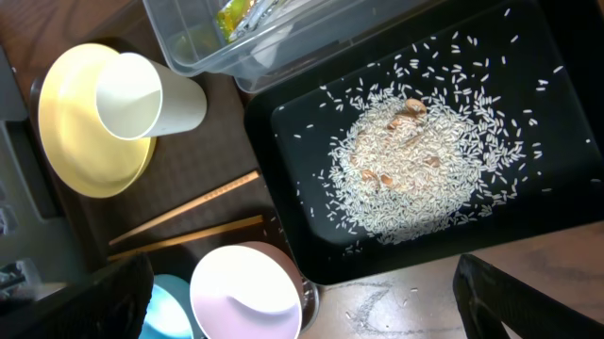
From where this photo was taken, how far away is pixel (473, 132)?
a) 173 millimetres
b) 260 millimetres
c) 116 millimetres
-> b
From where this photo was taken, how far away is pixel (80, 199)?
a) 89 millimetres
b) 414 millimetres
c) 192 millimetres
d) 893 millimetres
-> b
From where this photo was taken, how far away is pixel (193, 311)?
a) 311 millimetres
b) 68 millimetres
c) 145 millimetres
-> a
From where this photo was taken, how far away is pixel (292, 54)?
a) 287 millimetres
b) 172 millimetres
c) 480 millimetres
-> a
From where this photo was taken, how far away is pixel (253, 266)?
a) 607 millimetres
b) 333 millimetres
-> b
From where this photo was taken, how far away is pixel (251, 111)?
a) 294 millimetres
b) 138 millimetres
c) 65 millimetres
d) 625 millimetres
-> a
